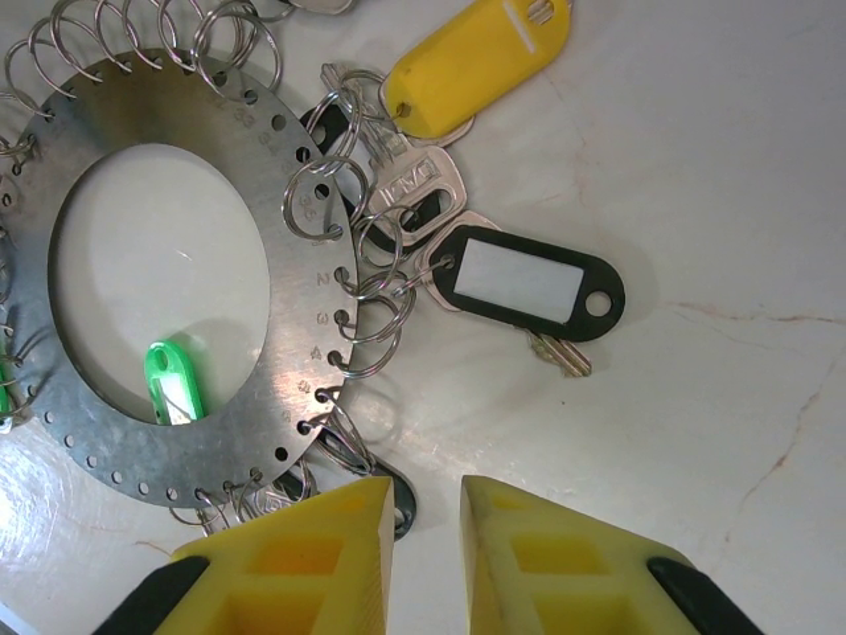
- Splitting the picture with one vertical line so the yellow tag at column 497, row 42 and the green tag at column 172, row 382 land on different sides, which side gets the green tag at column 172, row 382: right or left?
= left
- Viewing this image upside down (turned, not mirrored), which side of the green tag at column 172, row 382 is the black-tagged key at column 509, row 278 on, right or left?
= left
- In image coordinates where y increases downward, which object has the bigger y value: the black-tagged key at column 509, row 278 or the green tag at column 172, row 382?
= the green tag
